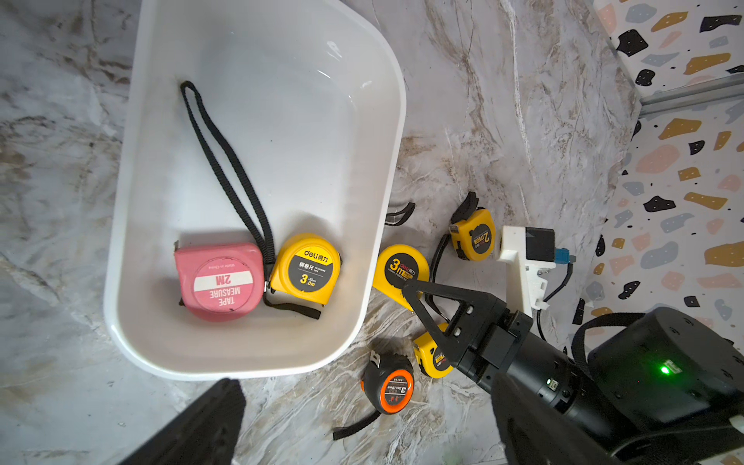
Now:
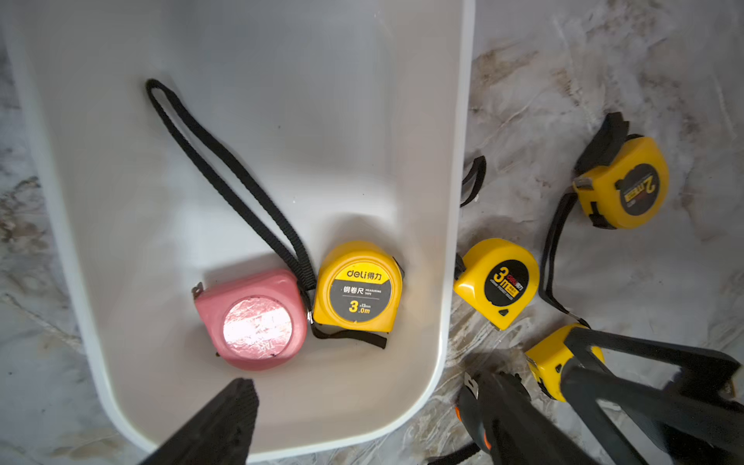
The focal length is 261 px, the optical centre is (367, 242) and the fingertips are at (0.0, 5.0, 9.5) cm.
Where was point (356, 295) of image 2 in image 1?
[307, 270]
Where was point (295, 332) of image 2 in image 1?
[254, 293]
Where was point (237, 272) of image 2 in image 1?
[210, 239]
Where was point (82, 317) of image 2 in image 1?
[116, 242]
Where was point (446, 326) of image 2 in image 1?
[365, 309]
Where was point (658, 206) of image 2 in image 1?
[490, 251]
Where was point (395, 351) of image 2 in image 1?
[325, 320]
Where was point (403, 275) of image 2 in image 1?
[341, 263]
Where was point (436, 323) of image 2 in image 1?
[359, 302]
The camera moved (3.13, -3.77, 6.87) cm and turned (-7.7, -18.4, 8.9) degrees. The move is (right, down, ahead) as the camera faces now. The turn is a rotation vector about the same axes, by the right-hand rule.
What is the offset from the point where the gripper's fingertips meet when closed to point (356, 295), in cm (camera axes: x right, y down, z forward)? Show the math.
In image 1: (307, 270)
Lens distortion: small
With the camera's turn undone = (307, 270) rotated by (7.7, 18.4, -8.9) degrees = (394, 237)
Disparity in y = 237 - 295 = -58 px
Pixels from centre = 237 - 242 = -5 px
Depth = (focal length × move down - pixels from centre × move ahead) / disparity = (261 × (-3.77) - (-5) × 6.87) / (-58) = (-983.97 - (-34.35)) / (-58) = -949.62 / (-58) = 16.4 cm
Right of the camera ≈ -0.7 cm
Down from the camera ≈ 3.1 cm
From the fingertips = (right, down, depth) - fingertips = (-0.7, 3.1, 16.4) - (0.0, 5.0, 9.5) = (-0.7, -1.9, 6.9) cm
Is that point where the fingertips would close? no
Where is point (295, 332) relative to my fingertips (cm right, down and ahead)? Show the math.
In image 1: (254, 293)
Lens distortion: small
With the camera's turn undone = (254, 293) rotated by (7.7, 18.4, -8.9) degrees = (351, 264)
Disparity in y = 264 - 332 = -68 px
Pixels from centre = 264 - 242 = 22 px
Depth = (focal length × move down - pixels from centre × move ahead) / disparity = (261 × (-3.77) - 22 × 6.87) / (-68) = (-983.97 - 151.14) / (-68) = -1135.11 / (-68) = 16.7 cm
Right of the camera ≈ -4.7 cm
Down from the camera ≈ 5.4 cm
From the fingertips = (right, down, depth) - fingertips = (-4.7, 5.4, 16.7) - (0.0, 5.0, 9.5) = (-4.7, 0.4, 7.2) cm
Is that point where the fingertips would close? no
